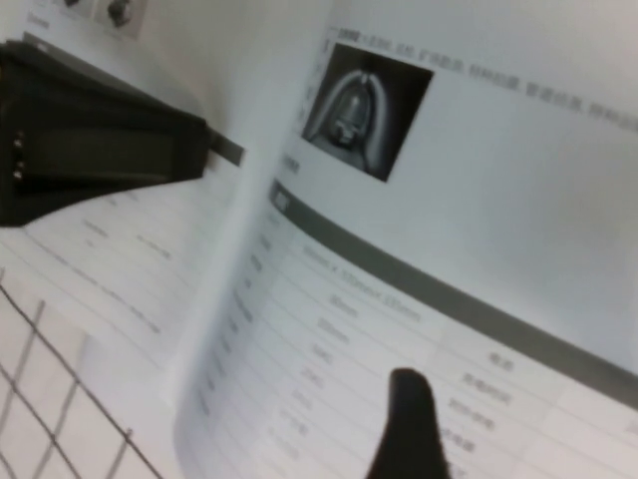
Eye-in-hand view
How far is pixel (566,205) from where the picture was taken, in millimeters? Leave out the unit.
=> 169
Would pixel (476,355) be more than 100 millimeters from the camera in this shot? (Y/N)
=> Y.
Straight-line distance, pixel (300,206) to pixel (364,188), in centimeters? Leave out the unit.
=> 2.8
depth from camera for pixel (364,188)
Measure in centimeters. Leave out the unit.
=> 20.4
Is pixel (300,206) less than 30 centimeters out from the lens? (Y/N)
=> Y.
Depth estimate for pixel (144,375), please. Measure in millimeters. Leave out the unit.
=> 278
